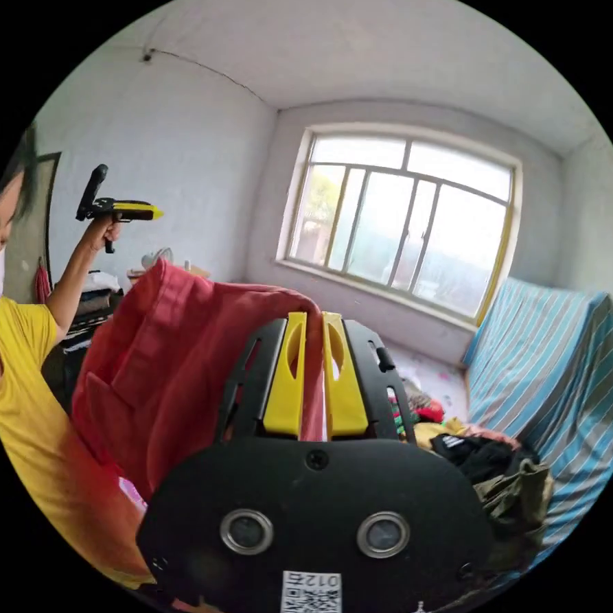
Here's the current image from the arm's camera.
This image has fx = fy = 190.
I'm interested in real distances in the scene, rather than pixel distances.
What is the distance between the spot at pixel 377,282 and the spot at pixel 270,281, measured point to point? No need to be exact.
~131 cm.
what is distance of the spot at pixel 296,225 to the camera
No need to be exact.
~233 cm.
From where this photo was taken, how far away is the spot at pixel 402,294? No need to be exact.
~185 cm.
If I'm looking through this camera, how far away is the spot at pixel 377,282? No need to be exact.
~196 cm.
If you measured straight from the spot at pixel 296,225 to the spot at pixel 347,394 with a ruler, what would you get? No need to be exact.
~251 cm.
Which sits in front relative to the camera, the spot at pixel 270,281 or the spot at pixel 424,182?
The spot at pixel 424,182.
